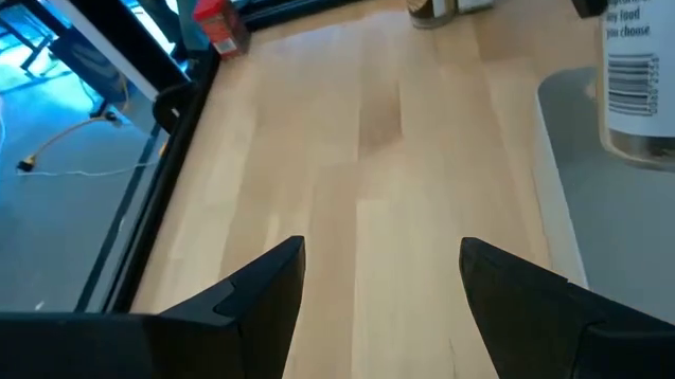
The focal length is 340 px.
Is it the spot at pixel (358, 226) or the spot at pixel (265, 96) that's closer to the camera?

The spot at pixel (358, 226)

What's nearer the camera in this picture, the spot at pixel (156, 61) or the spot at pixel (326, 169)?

The spot at pixel (326, 169)

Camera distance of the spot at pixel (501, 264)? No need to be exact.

About 8 cm

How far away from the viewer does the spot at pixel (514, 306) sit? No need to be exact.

About 7 cm

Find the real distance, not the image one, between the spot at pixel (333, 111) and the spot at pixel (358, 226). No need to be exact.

About 16 cm

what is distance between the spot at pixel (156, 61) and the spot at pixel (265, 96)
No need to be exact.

About 98 cm

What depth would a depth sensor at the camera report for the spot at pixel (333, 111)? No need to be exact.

About 41 cm

